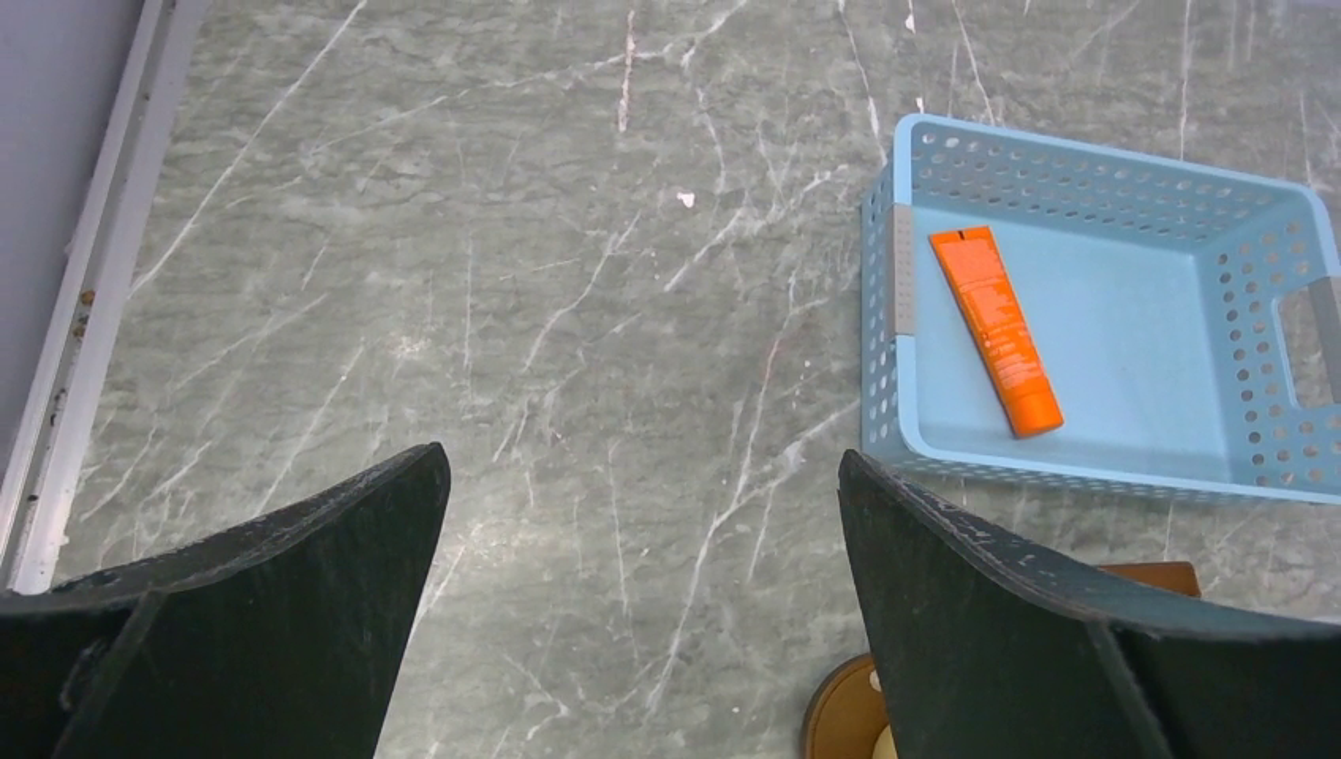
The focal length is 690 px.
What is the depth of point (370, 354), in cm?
39.8
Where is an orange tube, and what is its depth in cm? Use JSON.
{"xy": [965, 249], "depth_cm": 47.0}
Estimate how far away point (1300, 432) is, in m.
0.42
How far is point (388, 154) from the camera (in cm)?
43.6
